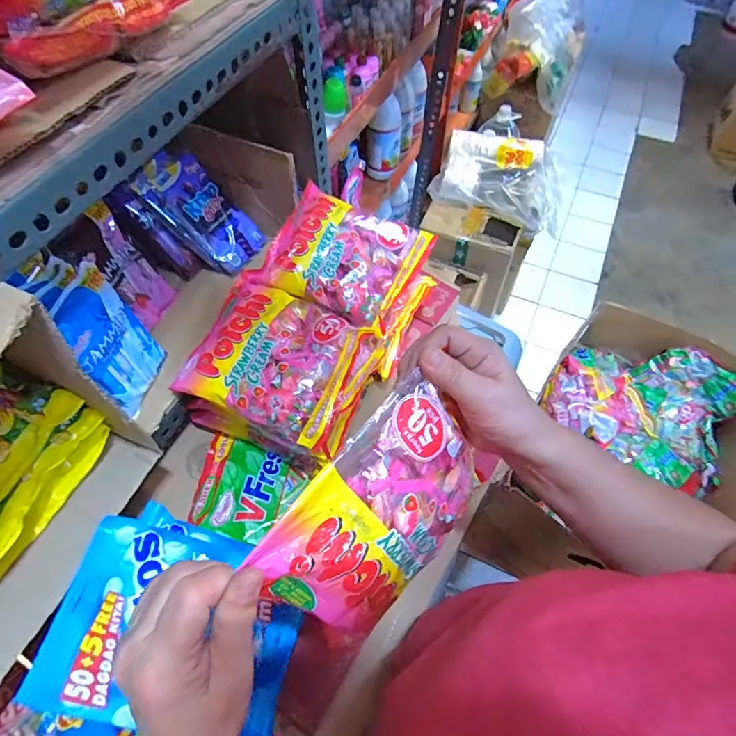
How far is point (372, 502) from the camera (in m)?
0.288
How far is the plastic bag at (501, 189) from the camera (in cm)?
137.9
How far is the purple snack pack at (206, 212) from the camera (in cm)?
57.3
